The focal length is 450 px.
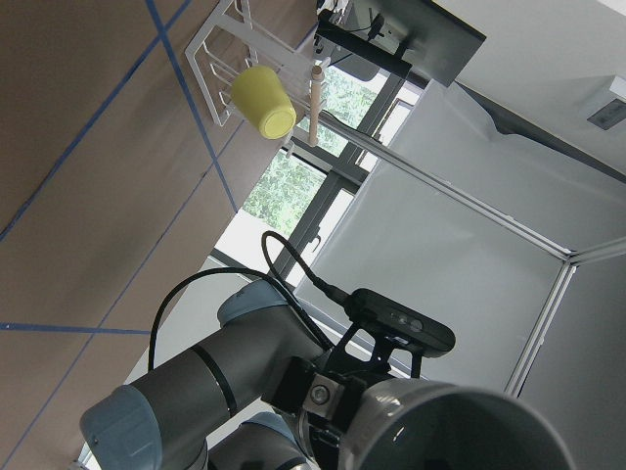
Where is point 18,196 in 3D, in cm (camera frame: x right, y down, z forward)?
(-30.5, -4.3, 46.8)

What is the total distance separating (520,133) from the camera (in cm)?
288.4

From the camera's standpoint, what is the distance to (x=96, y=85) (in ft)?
1.60

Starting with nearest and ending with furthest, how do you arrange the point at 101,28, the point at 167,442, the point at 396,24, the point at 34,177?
1. the point at 167,442
2. the point at 101,28
3. the point at 34,177
4. the point at 396,24

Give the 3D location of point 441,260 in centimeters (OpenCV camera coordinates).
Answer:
(73.7, 13.4, 261.9)

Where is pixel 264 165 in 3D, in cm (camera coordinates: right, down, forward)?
(-14.1, -20.7, 131.5)

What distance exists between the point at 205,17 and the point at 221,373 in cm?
46.7

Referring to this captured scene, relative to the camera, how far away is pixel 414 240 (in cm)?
263.2

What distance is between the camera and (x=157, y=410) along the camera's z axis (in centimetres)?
36.7

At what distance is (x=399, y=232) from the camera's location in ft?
8.65

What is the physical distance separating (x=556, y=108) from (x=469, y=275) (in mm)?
1096

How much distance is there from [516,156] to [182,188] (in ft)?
8.37

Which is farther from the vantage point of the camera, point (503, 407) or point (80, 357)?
point (80, 357)

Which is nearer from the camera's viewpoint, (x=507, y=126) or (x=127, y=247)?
(x=127, y=247)

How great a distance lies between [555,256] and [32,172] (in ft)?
4.29

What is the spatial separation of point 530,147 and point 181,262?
8.310ft

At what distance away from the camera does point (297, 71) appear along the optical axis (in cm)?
60.5

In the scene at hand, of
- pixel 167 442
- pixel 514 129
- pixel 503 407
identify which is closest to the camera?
pixel 503 407

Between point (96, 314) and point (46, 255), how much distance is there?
0.876 ft

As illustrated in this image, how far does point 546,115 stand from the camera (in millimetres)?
2733

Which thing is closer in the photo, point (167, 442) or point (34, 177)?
point (167, 442)

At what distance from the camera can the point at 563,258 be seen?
1312 mm

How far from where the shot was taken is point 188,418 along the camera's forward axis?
37.6 cm
